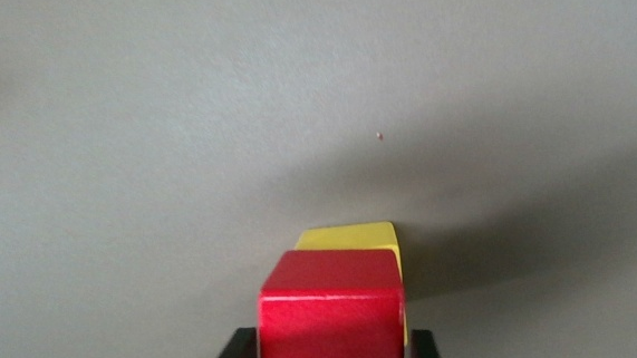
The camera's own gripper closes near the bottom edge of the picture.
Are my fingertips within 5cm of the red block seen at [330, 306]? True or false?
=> True
